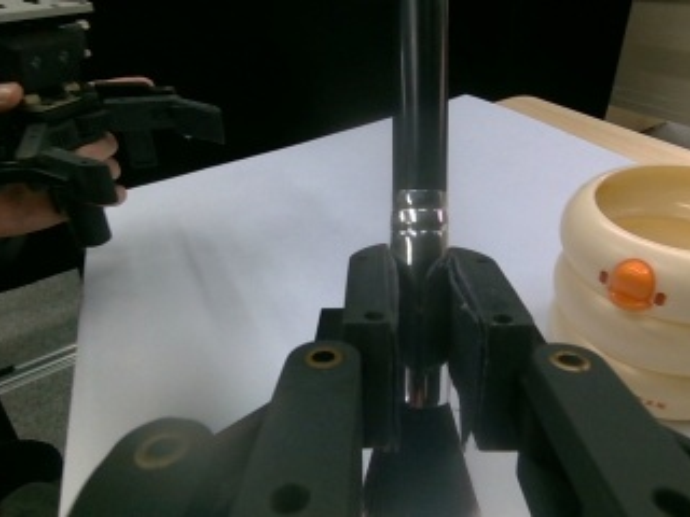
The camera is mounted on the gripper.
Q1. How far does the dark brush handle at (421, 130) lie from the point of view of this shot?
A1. 8.2 centimetres

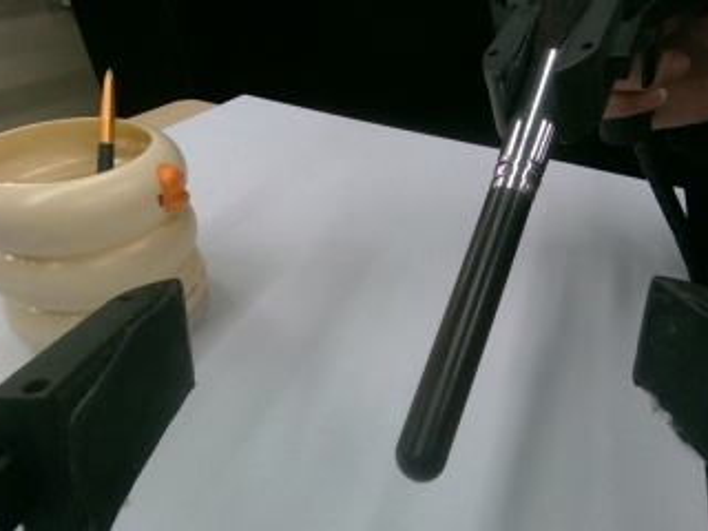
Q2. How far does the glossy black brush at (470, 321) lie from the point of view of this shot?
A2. 11.3 centimetres

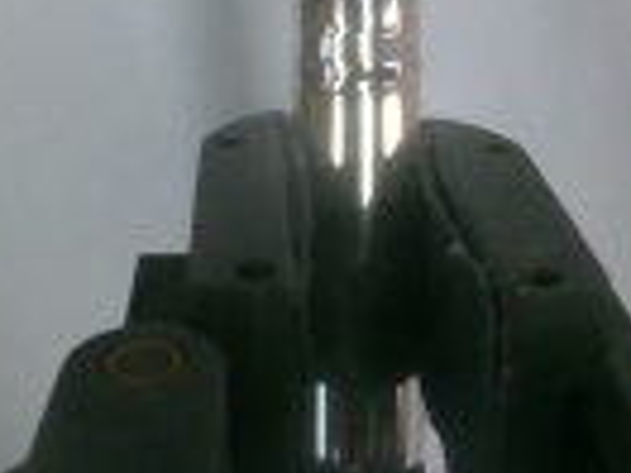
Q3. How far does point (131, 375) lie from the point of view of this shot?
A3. 6.7 centimetres

